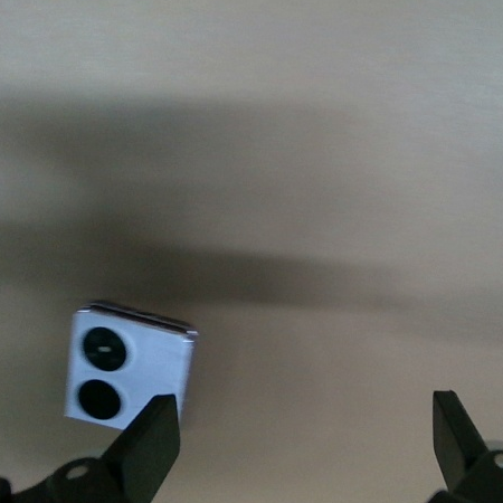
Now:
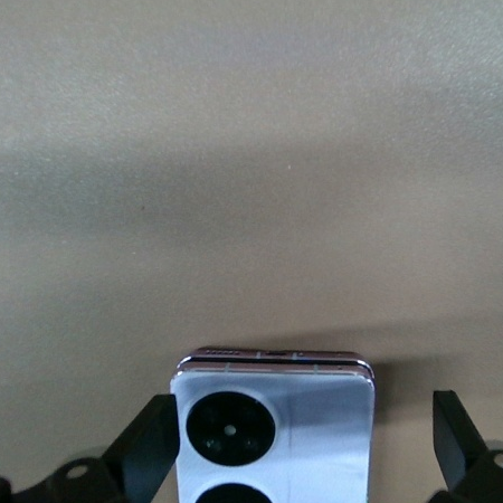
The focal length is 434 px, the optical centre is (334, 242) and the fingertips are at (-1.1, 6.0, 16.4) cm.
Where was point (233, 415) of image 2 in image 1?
[107, 341]
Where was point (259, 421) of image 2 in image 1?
[121, 348]
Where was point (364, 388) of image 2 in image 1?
[184, 344]
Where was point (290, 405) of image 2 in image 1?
[141, 344]
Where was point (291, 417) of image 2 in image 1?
[140, 351]
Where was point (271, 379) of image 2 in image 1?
[134, 327]
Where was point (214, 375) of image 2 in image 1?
[101, 317]
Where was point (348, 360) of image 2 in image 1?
[183, 327]
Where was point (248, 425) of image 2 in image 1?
[115, 348]
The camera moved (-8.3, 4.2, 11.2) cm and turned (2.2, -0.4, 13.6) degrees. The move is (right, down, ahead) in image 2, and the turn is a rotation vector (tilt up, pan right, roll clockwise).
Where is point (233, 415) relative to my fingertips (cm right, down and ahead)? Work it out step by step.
Same point in image 1: (107, 341)
Lens distortion: small
With the camera's turn undone = (107, 341) rotated by (-2.2, 0.4, -13.6) degrees = (140, 409)
Parallax in x = 140 − 233 = -93 px
Pixels from centre = 140 − 334 = -194 px
Depth = (focal length × move right − pixels from centre × move ahead) ÷ parallax = (434 × (-8.3) − (-194) × 11.2) ÷ (-93) = (-3602.2 − (-2172.8)) ÷ (-93) = -1429.4 ÷ (-93) = 15.4 cm
Right of the camera = (x − centre x) × depth ÷ focal length = (233 − 334) × 15.4 ÷ 434 = -3.6 cm
Down from the camera = (y − centre y) × depth ÷ focal length = (415 − 242) × 15.4 ÷ 434 = 6.1 cm
Offset = (right, down, depth) − fingertips = (-3.6, 6.1, 15.4) − (-1.1, 6.0, 16.4) = (-2.5, 0.1, -1.0) cm
Between the fingers? maybe
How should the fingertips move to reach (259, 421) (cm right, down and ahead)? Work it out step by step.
Same point in image 1: (121, 348)
Lens distortion: small
With the camera's turn undone = (121, 348) rotated by (-2.2, 0.4, -13.6) degrees = (155, 413)
Parallax in x = 155 − 259 = -104 px
Pixels from centre = 155 − 334 = -179 px
Depth = (focal length × move right − pixels from centre × move ahead) ÷ parallax = (434 × (-8.3) − (-179) × 11.2) ÷ (-104) = (-3602.2 − (-2004.8)) ÷ (-104) = -1597.4 ÷ (-104) = 15.4 cm
Right of the camera = (x − centre x) × depth ÷ focal length = (259 − 334) × 15.4 ÷ 434 = -2.7 cm
Down from the camera = (y − centre y) × depth ÷ focal length = (421 − 242) × 15.4 ÷ 434 = 6.4 cm
Offset = (right, down, depth) − fingertips = (-2.7, 6.4, 15.4) − (-1.1, 6.0, 16.4) = (-1.6, 0.4, -1.0) cm
Between the fingers? yes
